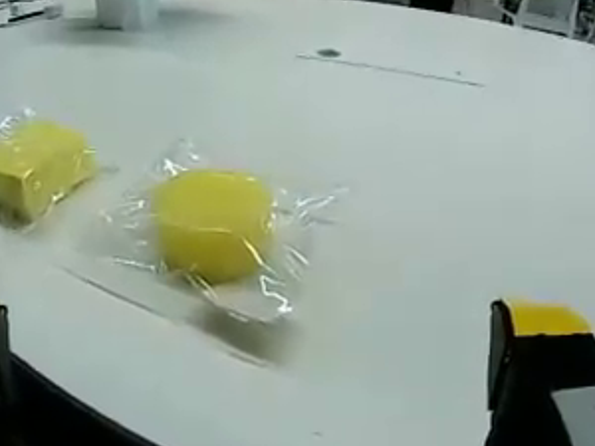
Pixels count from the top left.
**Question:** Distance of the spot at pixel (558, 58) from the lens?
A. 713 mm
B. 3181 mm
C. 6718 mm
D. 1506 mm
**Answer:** A. 713 mm

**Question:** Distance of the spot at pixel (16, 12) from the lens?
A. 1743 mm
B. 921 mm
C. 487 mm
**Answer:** B. 921 mm

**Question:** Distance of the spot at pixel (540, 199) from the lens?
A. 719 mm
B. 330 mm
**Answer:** B. 330 mm

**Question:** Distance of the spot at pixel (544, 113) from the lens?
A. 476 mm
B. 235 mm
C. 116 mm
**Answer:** A. 476 mm

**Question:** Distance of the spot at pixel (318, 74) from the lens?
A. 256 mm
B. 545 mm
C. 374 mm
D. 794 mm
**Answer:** B. 545 mm

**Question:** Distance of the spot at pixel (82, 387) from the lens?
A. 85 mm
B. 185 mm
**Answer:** B. 185 mm

